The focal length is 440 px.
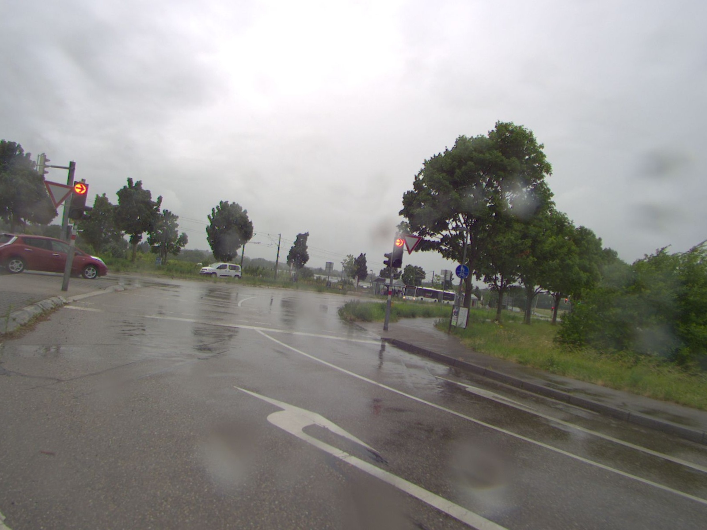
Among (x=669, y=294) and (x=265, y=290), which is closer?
(x=669, y=294)

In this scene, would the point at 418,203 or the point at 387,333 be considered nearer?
the point at 387,333

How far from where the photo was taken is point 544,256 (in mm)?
27944

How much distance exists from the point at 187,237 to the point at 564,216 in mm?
50868

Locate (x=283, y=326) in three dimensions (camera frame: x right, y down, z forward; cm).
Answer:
(-218, 186, 1356)

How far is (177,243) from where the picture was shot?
212 ft

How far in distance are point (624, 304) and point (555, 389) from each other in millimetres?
10826

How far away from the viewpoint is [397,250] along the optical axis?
54.2ft

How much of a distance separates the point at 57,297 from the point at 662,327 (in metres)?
20.8

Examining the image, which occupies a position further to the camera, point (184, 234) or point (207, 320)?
point (184, 234)

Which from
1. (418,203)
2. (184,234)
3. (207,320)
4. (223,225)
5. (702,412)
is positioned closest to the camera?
(702,412)

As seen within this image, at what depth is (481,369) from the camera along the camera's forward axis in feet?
33.3

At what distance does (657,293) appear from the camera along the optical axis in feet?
55.1

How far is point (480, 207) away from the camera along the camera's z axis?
19.3 meters

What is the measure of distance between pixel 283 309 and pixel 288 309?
0.31 meters

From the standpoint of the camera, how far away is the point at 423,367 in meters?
9.78

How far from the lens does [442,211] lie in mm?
20214

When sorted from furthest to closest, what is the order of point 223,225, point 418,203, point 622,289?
point 223,225, point 418,203, point 622,289

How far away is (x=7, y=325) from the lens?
6.43 meters

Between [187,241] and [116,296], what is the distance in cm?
5300

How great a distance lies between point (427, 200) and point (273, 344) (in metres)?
12.8

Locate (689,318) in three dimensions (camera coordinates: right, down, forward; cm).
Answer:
(1261, 195, 1667)

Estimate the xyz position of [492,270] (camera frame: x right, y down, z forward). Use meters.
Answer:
(8.85, 0.34, 28.07)
